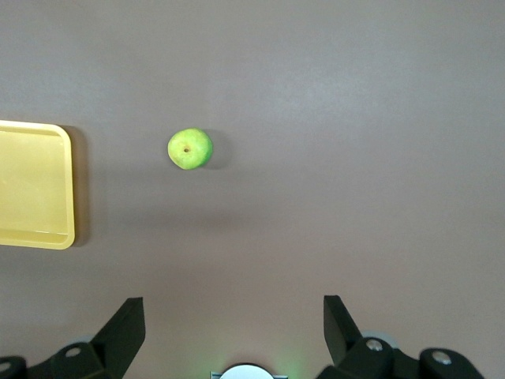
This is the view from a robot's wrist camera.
Prompt: Is the breadth of the green apple smaller than 0.03 m? (yes/no)
Response: No.

Prompt: Estimate the true distance between the tray seen at (x=35, y=154) and the green apple seen at (x=190, y=146). (Unit: m)
Response: Just about 0.351 m.

Prompt: What's the z-distance of the tray from the camera (m)?
Response: Roughly 0.634 m.

Prompt: What's the range from the camera to the green apple (m)?
Response: The green apple sits about 0.555 m away.

